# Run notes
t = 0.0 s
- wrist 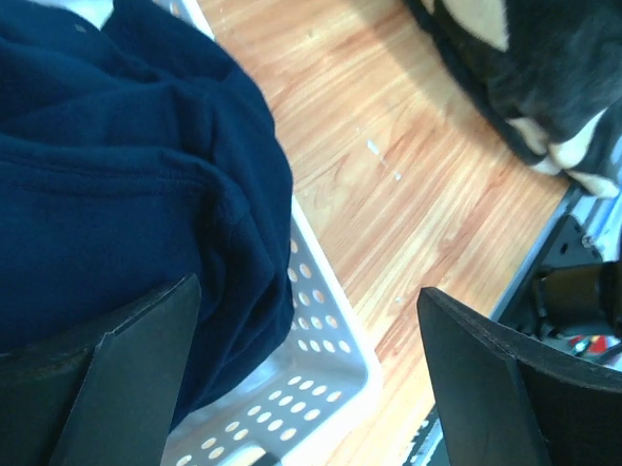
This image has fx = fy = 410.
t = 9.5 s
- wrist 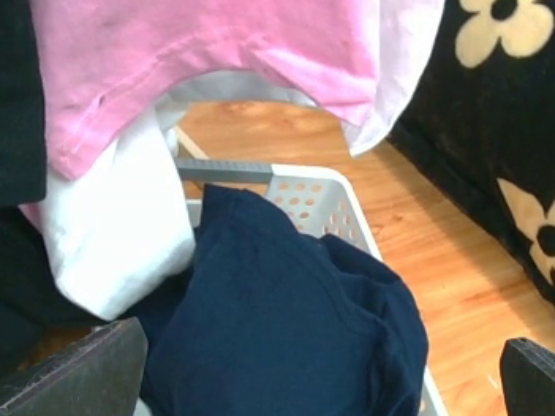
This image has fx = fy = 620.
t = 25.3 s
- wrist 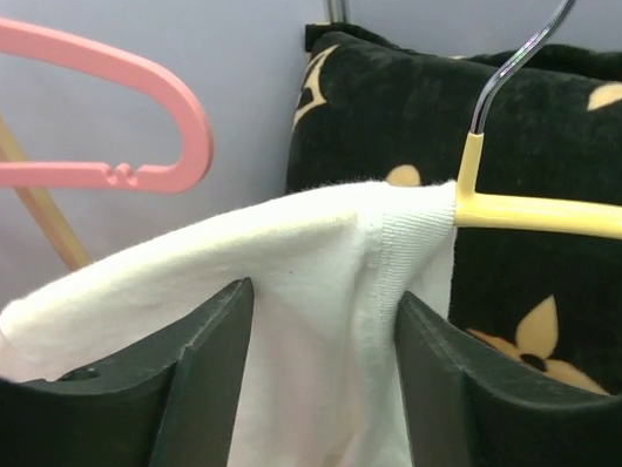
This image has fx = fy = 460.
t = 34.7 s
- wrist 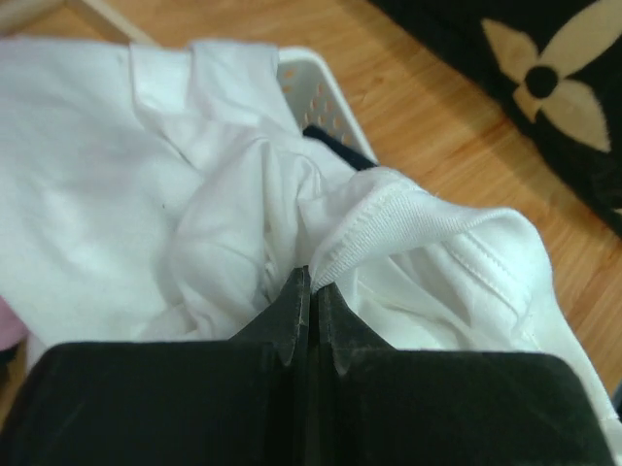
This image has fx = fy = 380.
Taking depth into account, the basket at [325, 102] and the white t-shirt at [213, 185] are fourteen centimetres apart.
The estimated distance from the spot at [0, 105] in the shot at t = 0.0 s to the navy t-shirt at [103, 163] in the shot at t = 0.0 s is four centimetres.
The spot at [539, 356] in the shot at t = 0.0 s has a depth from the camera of eight centimetres.
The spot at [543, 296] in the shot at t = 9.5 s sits sixty-two centimetres from the camera.
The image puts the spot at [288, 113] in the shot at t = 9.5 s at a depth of sixty-nine centimetres.
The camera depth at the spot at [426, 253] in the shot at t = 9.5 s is sixty-one centimetres.
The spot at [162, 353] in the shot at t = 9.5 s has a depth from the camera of thirty-two centimetres.
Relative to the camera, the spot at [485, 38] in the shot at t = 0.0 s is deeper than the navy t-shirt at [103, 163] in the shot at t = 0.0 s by twenty centimetres.
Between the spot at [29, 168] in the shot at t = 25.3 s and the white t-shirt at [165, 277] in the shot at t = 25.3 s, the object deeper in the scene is the spot at [29, 168] in the shot at t = 25.3 s.
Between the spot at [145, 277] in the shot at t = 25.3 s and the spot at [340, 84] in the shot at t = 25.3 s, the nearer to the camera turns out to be the spot at [145, 277] in the shot at t = 25.3 s.
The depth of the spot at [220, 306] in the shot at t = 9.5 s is thirty-two centimetres.
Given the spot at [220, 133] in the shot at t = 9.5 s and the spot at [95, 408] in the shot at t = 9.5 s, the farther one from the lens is the spot at [220, 133] in the shot at t = 9.5 s.
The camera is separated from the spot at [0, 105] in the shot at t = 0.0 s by twelve centimetres.
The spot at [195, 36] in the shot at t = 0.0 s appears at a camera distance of nineteen centimetres.
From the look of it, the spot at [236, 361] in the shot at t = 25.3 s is twelve centimetres from the camera.
